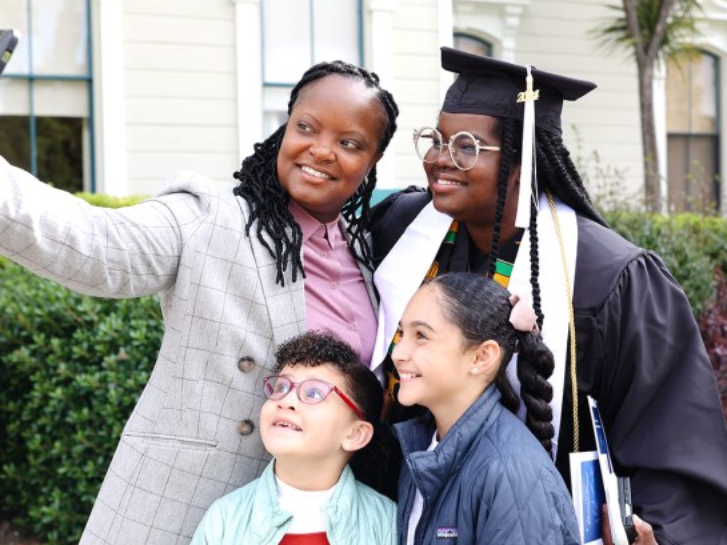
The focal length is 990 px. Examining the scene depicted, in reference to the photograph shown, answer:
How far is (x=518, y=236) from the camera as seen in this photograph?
2.60 m

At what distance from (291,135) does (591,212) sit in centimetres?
82

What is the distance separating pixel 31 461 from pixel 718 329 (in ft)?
12.9

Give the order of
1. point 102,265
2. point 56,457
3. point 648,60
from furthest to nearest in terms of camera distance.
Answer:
point 648,60, point 56,457, point 102,265

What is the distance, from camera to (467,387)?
90.9 inches

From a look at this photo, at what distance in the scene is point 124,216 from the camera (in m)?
2.24

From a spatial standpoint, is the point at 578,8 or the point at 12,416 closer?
the point at 12,416

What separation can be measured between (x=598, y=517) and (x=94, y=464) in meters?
3.09

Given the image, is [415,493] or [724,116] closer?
[415,493]

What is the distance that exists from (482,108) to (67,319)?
10.3ft

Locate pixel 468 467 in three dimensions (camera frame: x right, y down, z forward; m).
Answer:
(0.24, 0.44, 2.24)

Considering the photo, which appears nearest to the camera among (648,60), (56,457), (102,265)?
(102,265)

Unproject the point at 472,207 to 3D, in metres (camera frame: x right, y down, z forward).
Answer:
(0.28, -0.17, 2.55)

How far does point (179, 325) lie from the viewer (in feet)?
7.78

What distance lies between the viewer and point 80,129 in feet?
30.9

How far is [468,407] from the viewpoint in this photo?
231 cm

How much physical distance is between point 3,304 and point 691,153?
423 inches

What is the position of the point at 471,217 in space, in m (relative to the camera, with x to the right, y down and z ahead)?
(0.29, -0.14, 2.60)

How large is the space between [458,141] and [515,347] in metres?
0.55

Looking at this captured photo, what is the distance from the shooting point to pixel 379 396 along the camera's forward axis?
8.29 feet

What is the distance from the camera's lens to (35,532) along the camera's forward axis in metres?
5.30

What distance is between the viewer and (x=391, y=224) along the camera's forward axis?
2.92 meters
